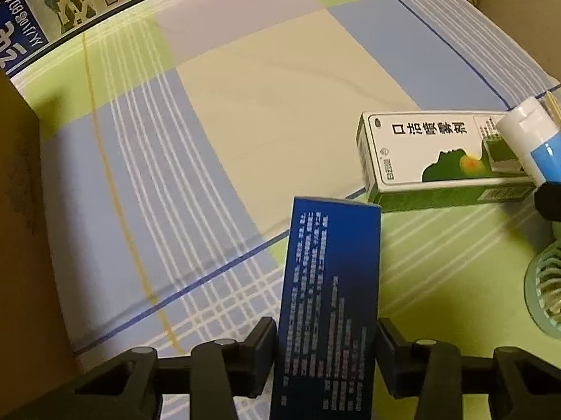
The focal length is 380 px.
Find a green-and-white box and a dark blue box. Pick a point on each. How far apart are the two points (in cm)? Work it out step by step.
Green-and-white box: at (422, 159), depth ≈ 21.5 cm
Dark blue box: at (324, 367), depth ≈ 13.3 cm
Offset across the image ≈ 10.9 cm
Depth offset = 21.5 - 13.3 = 8.2 cm
Straight-line distance = √(offset across the image² + depth offset²) = √(10.9² + 8.2²) = 13.6 cm
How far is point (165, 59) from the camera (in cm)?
27.6
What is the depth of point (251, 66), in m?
0.275
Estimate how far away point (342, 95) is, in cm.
26.9
